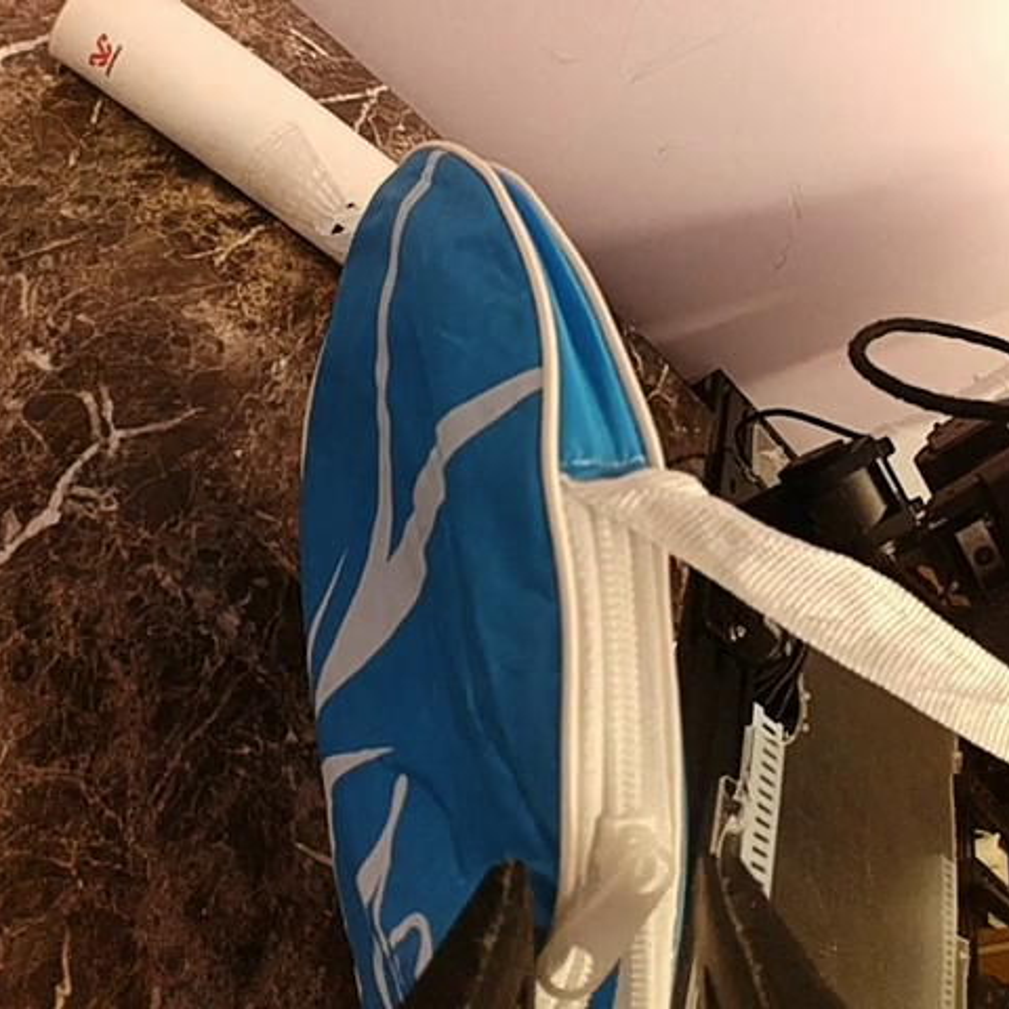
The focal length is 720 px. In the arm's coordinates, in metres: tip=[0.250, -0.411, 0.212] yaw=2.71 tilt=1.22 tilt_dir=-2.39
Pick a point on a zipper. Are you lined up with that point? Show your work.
Zipper: at (621, 692)
Spot straight below the gripper: (617, 890)
Error right in the image ≈ -0.006 m
Error up in the image ≈ 0.028 m
Image right, in the arm's axes = (cos(yaw), sin(yaw)) = (cos(2.71), sin(2.71)) = (-0.908, 0.418)
Image up, in the arm's axes = (-sin(yaw), cos(yaw)) = (-0.418, -0.908)
Move = error right × image right + error up × image up = -0.006 × (-0.908, 0.418) + 0.028 × (-0.418, -0.908) = (-0.006, -0.028) m
Goal = tip + move = (0.250, -0.411) + (-0.006, -0.028) = (0.244, -0.439) m
Length of the move = √((-0.006)² + (-0.028)²) = 0.029 m
Lined up (within 0.02 m)? 0.029 ≥ 0.02, so no
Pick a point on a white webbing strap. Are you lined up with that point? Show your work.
White webbing strap: at (825, 598)
Spot straight below the gripper: (617, 890)
Error right in the image ≈ 0.017 m
Error up in the image ≈ 0.042 m
Image right, in the arm's axes = (cos(yaw), sin(yaw)) = (cos(2.71), sin(2.71)) = (-0.908, 0.418)
Image up, in the arm's axes = (-sin(yaw), cos(yaw)) = (-0.418, -0.908)
Move = error right × image right + error up × image up = 0.017 × (-0.908, 0.418) + 0.042 × (-0.418, -0.908) = (-0.033, -0.031) m
Goal = tip + move = (0.250, -0.411) + (-0.033, -0.031) = (0.217, -0.442) m
Length of the move = √((-0.033)² + (-0.031)²) = 0.045 m
Lined up (within 0.02 m)? 0.045 ≥ 0.02, so no
